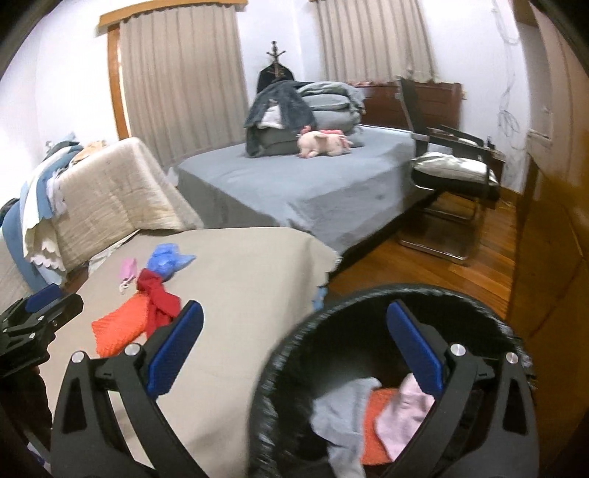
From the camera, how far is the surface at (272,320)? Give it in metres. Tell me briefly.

Looking through the camera, the surface at (272,320) is about 0.303 m away.

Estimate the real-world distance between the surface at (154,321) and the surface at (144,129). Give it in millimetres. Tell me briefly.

Going straight from the surface at (154,321) to the surface at (144,129) covers 2431 mm.

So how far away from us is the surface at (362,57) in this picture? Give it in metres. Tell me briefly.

The surface at (362,57) lies at roughly 1.847 m from the camera.

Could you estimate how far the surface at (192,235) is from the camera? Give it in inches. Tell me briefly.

From the viewpoint of this photo, the surface at (192,235) is 20.9 in away.

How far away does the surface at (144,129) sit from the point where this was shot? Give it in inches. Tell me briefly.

From where the picture was taken, the surface at (144,129) is about 70.2 in away.

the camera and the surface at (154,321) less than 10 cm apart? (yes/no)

no

